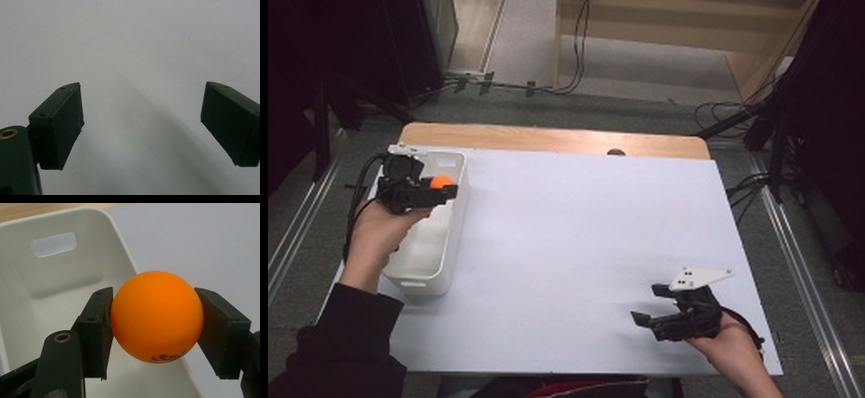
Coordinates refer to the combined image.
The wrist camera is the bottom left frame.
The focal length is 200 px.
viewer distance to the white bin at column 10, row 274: 18.0cm.
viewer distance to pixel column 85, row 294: 23.8cm.
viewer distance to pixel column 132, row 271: 15.0cm.
